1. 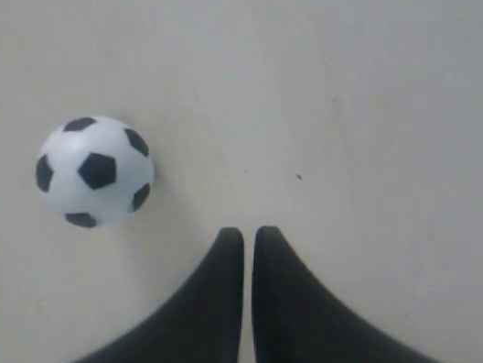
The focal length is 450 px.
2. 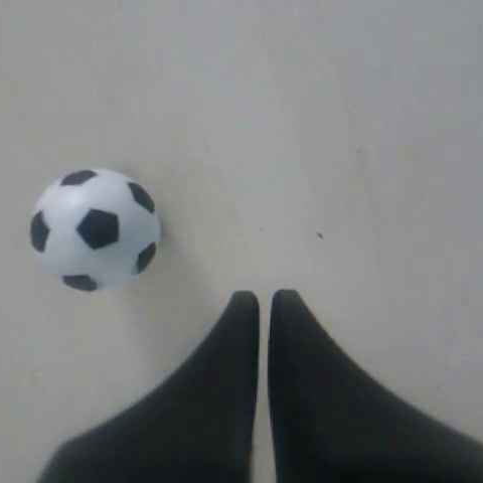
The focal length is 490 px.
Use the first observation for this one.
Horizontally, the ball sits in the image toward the left.
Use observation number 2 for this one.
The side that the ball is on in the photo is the left.
